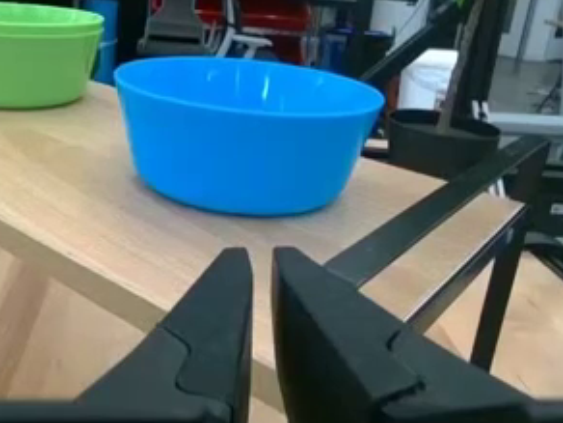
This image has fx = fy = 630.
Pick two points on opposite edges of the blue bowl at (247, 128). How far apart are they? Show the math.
True size ≈ 9.8 cm
Edge pixels: (125, 127), (361, 147)
Size in the image = √((361 − 125)² + (147 − 127)²) = 237 px
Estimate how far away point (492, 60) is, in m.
0.71
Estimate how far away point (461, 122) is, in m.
0.71
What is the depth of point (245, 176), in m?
0.24
